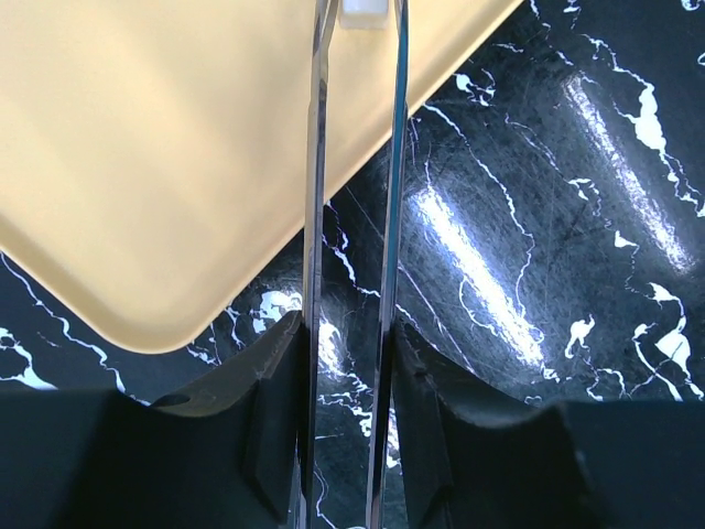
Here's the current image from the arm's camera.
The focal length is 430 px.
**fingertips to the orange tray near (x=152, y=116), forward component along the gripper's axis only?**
3.7 inches

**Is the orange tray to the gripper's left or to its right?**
left

